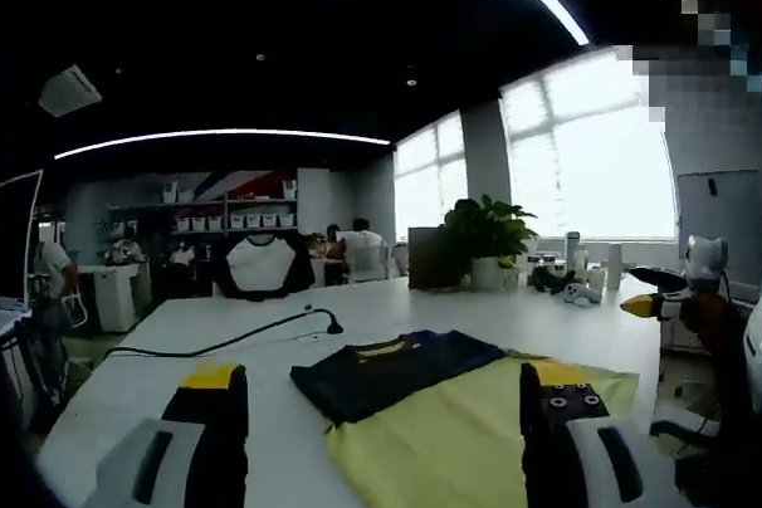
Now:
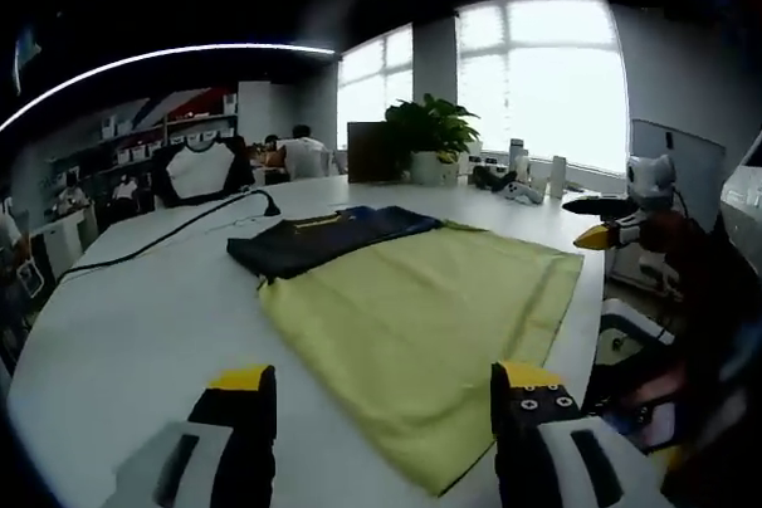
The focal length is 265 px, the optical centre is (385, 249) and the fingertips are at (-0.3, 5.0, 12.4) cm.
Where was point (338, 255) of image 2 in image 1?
[404, 397]
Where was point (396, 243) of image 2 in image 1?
[460, 382]
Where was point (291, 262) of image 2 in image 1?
[357, 404]
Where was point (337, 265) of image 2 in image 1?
[403, 408]
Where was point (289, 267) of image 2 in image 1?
[356, 411]
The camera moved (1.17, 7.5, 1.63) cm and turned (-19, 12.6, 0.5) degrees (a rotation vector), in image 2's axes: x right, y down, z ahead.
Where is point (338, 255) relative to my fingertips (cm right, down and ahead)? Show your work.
Same point in image 1: (404, 397)
Lens distortion: too large to triangulate
Estimated depth ≈ 32.7 cm
Right of the camera = (x - centre x) · depth / focal length = (338 - 385) · 32.7 / 265 = -5.8 cm
Down from the camera = (y - centre y) · depth / focal length = (255 - 249) · 32.7 / 265 = 0.7 cm
From the fingertips = (right, down, depth) - fingertips = (-5.8, 0.7, 32.7) - (-0.3, 5.0, 12.4) = (-5.5, -4.3, 20.3) cm
Between the fingers? no
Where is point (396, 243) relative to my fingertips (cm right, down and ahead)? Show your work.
Same point in image 1: (460, 382)
Lens distortion: too large to triangulate
Estimated depth ≈ 37.3 cm
Right of the camera = (x - centre x) · depth / focal length = (396 - 385) · 37.3 / 265 = 1.5 cm
Down from the camera = (y - centre y) · depth / focal length = (243 - 249) · 37.3 / 265 = -0.8 cm
From the fingertips = (right, down, depth) - fingertips = (1.5, -0.8, 37.3) - (-0.3, 5.0, 12.4) = (1.8, -5.8, 24.9) cm
Between the fingers? no
